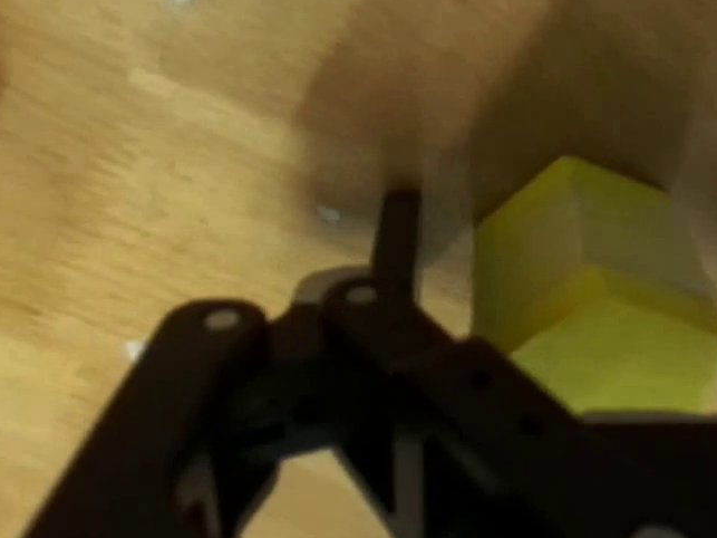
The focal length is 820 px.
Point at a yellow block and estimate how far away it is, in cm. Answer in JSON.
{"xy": [603, 291], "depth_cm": 12.1}
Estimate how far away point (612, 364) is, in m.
0.128
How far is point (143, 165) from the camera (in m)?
0.159
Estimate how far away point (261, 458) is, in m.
0.114
